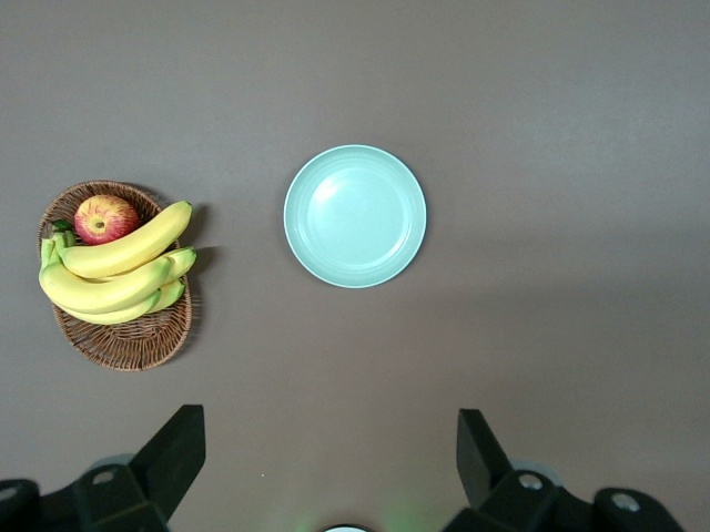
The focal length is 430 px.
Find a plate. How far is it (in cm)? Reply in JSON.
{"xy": [356, 205], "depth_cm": 61.8}
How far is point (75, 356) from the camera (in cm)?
66.6
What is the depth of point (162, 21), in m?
0.58
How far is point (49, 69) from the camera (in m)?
0.59
